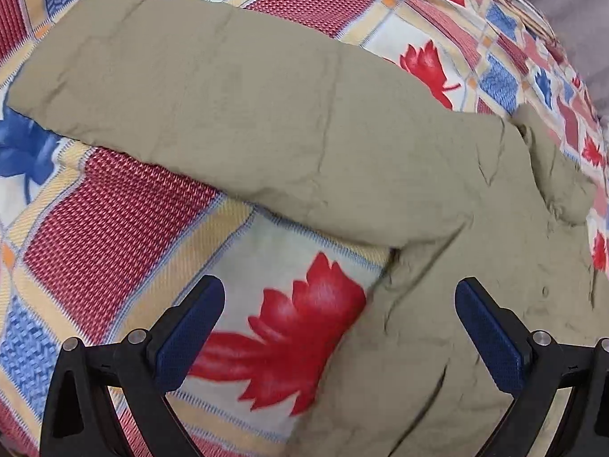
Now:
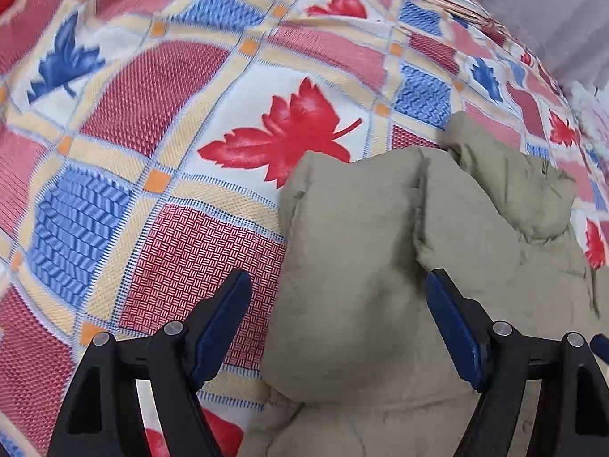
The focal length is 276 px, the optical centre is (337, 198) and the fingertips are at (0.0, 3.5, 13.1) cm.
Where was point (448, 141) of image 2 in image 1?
[516, 121]
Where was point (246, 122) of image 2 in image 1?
[389, 55]
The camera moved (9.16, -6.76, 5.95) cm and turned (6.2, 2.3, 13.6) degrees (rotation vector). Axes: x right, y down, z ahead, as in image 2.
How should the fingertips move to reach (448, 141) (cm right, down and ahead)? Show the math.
Match in image 1: (516, 121)
Lens distortion: too large to triangulate
Depth by eye ≈ 29.9 cm
Right of the camera ≈ 12.9 cm
Down from the camera ≈ -6.6 cm
Offset = (right, down, depth) - fingertips = (12.9, -6.6, 29.9) - (0.0, 3.5, 13.1) = (12.9, -10.1, 16.8) cm
Is that point where the fingertips would close? no
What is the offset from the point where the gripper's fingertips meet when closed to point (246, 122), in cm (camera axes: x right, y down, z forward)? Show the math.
Match in image 1: (389, 55)
Lens distortion: too large to triangulate
Depth by eye ≈ 22.8 cm
Right of the camera ≈ -8.0 cm
Down from the camera ≈ -6.7 cm
Offset = (right, down, depth) - fingertips = (-8.0, -6.7, 22.8) - (0.0, 3.5, 13.1) = (-8.0, -10.2, 9.7) cm
Is that point where the fingertips would close? no
